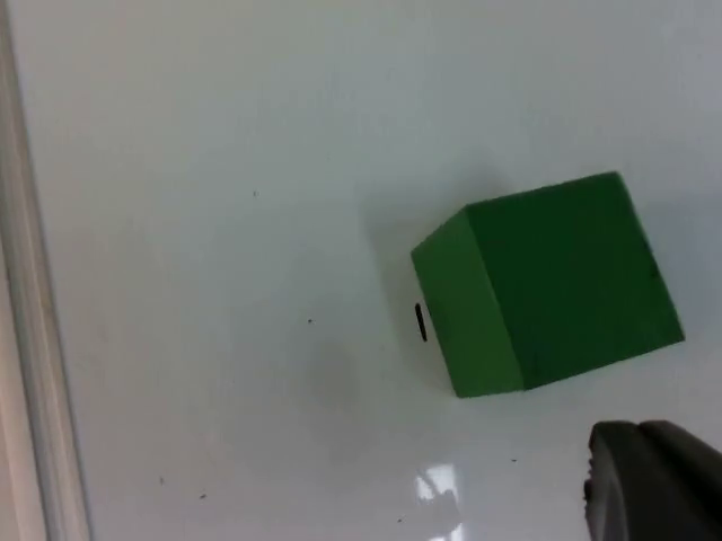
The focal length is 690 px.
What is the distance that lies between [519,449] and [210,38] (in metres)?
0.17

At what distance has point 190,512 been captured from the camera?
0.20 m

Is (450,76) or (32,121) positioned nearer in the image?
(32,121)

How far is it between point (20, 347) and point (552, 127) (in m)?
0.19

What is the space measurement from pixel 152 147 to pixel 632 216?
5.74 inches

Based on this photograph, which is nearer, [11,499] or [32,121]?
[11,499]

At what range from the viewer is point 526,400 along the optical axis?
22.7 cm

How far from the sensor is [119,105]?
22.3 cm

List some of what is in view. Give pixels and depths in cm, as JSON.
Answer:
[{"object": "green cube", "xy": [553, 282], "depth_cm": 17.8}]

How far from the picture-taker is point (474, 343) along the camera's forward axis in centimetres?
19.5

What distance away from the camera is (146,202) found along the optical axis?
21.7 centimetres

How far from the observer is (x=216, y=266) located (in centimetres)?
21.6

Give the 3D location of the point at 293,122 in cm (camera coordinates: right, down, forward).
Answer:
(-2.4, -5.4, 23.4)

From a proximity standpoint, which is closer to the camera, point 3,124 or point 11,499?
point 11,499

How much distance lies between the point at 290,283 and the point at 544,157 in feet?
0.34

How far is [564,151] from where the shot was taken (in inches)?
9.99

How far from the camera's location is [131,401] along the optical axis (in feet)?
0.66

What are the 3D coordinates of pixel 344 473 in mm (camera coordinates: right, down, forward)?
(-6, 57, 209)
